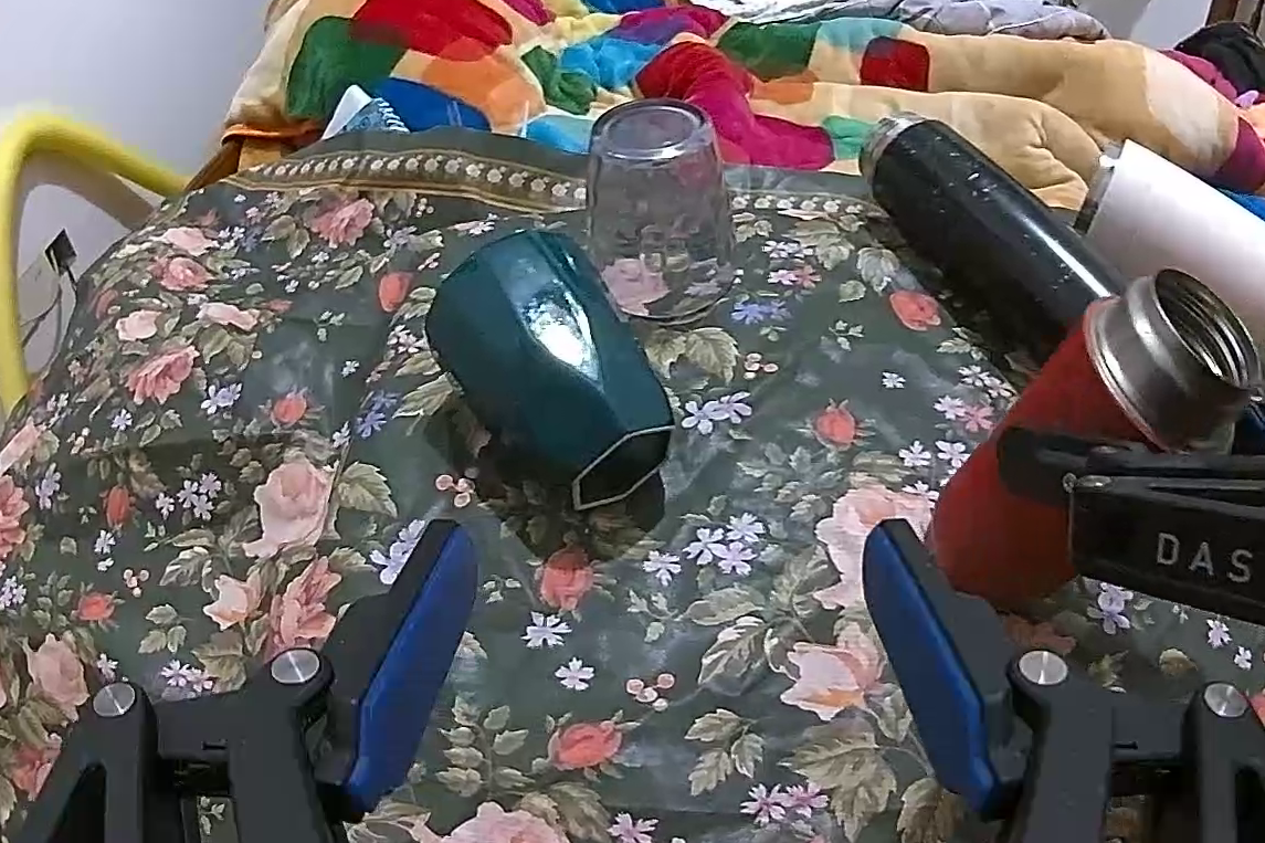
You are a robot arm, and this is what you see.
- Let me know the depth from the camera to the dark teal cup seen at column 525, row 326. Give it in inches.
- around 8.5 inches
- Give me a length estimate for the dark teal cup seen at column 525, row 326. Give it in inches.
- around 3.9 inches
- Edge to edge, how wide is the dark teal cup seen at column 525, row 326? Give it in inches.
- around 2.4 inches
